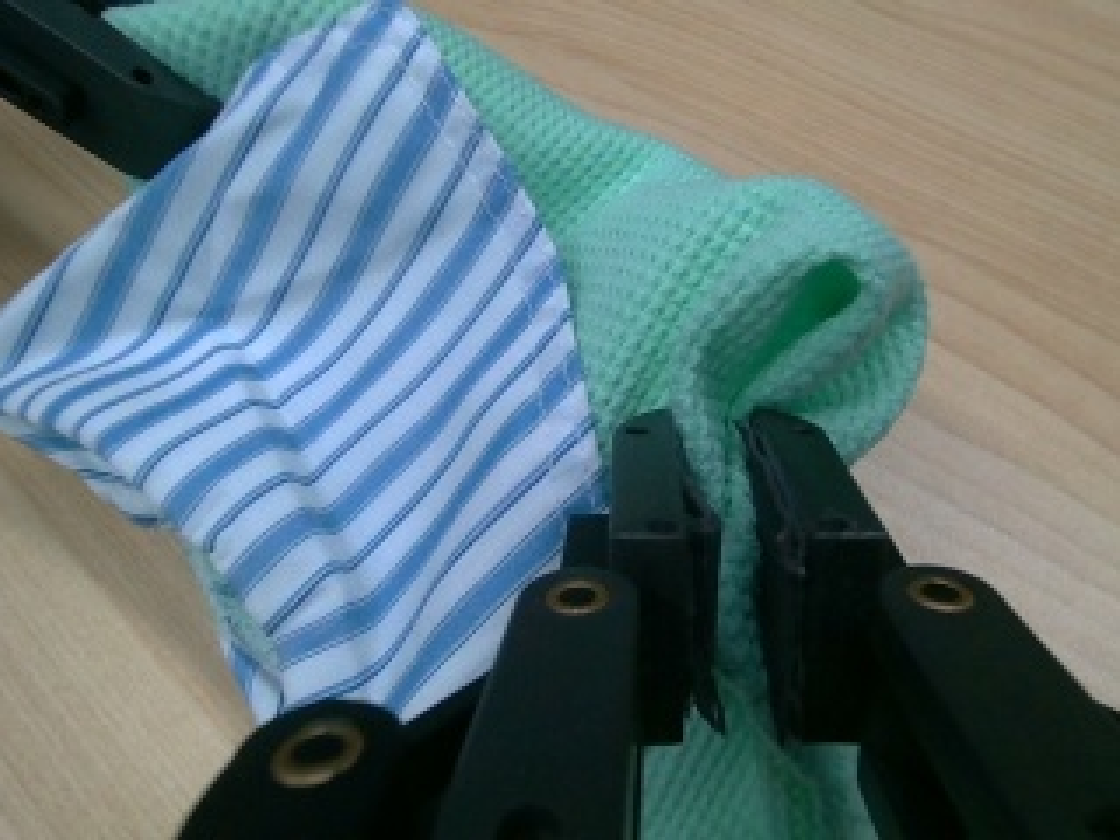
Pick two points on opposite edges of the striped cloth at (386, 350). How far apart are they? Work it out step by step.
Real size: about 6.3 cm
Edge pixels: (187, 540), (535, 210)
Size in pixels = sqrt((535 - 187)^2 + (540 - 210)^2) = 480 px
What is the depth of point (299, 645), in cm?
9.7
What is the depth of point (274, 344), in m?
0.12
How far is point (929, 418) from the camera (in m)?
0.16
